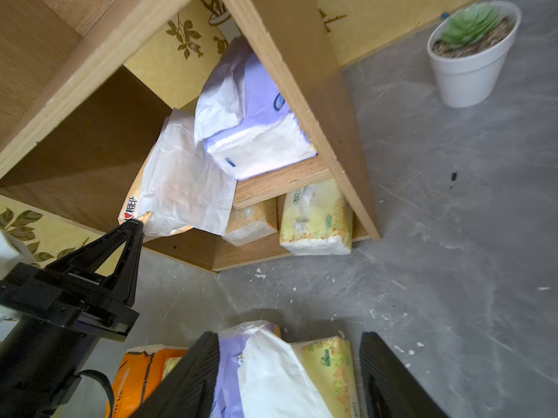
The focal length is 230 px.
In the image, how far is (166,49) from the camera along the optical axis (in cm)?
57.6

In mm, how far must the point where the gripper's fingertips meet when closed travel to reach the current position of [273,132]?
144

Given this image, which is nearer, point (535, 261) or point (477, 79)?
point (535, 261)

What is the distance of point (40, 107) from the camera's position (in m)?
0.157

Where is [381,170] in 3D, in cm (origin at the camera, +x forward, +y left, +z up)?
(37.1, -16.5, 5.6)

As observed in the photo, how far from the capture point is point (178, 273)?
0.515m

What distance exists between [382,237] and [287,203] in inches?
5.49

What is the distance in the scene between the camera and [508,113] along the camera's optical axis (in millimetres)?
311

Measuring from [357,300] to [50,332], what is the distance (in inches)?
12.12

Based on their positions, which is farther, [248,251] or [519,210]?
[248,251]

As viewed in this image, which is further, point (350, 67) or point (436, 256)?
point (350, 67)

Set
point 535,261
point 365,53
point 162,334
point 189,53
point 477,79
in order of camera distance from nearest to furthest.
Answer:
point 535,261, point 477,79, point 162,334, point 365,53, point 189,53

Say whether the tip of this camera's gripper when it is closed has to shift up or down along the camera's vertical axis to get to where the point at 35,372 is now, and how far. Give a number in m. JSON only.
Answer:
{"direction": "down", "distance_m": 0.057}

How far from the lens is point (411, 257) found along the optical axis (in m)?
0.299

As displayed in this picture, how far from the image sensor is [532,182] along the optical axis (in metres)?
0.267

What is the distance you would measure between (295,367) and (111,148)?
0.368m

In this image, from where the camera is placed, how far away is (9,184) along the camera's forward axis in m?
0.249

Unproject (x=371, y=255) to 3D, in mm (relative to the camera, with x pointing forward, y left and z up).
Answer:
(324, -129, -61)

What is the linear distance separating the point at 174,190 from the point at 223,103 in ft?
0.307

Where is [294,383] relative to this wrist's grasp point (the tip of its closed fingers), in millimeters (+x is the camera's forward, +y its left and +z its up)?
(141, -12, -113)

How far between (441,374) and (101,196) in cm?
44.8

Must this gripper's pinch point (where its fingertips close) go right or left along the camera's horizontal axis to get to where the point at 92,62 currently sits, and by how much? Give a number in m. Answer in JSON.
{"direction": "left", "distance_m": 0.104}

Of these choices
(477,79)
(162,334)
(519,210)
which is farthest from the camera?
(162,334)

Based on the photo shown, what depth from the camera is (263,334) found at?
0.265 meters

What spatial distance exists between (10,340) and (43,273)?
4.5cm

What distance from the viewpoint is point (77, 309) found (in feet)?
0.576

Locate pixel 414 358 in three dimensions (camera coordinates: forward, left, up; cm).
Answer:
(25.6, -15.0, -15.5)
